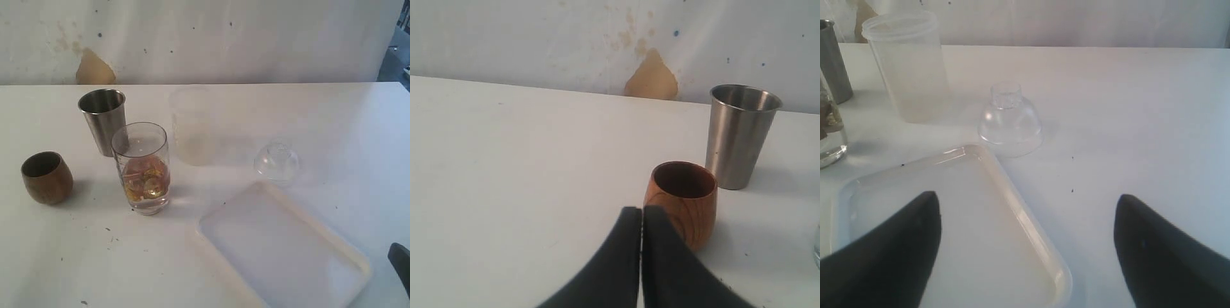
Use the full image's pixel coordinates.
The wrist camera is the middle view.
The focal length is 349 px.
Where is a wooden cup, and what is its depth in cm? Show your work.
Position in the image: (683, 202)
Edges: (656, 168), (714, 223)
Span in pixels = sqrt((714 - 656)**2 + (223 - 168)**2) = 80 px
Actual span ~ 7.9 cm
Distance = focal length * actual span / span in pixels = 349 * 7.9 / 80 = 34.5 cm
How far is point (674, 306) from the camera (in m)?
0.06
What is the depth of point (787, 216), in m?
0.43
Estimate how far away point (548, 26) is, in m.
0.69
